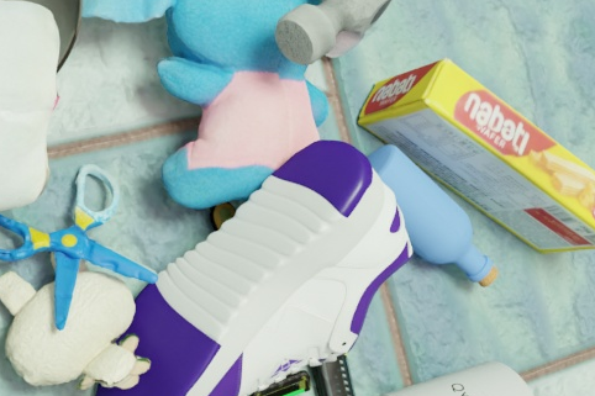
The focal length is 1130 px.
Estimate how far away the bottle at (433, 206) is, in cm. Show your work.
Edges: (371, 153), (489, 284)
Real size: about 13.2 cm
Size in pixels = sqrt((489 - 371)^2 + (284 - 153)^2) = 176 px
Depth = focal length * real size / size in pixels = 1130 * 13.2 / 176 = 84.8 cm
